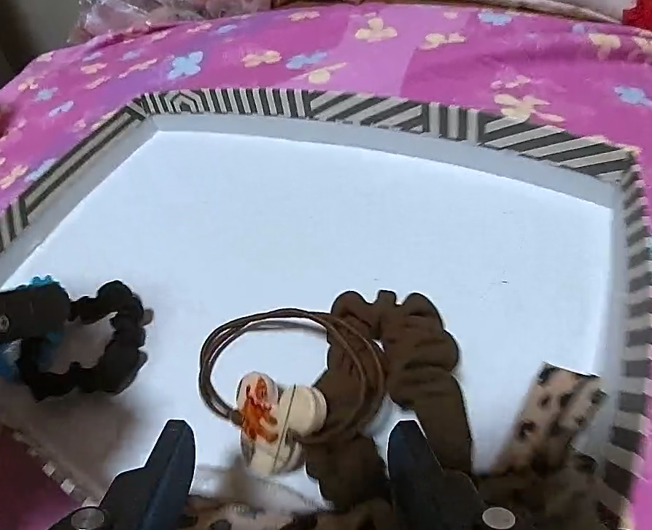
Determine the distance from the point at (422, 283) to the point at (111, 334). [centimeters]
14.3 centimeters.

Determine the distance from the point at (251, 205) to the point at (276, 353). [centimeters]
9.7 centimeters.

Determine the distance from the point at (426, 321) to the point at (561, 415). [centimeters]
5.6 centimeters.

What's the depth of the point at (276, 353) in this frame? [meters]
0.172 meters.

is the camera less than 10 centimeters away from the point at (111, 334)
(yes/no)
No.

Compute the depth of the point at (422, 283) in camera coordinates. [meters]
0.186 meters.

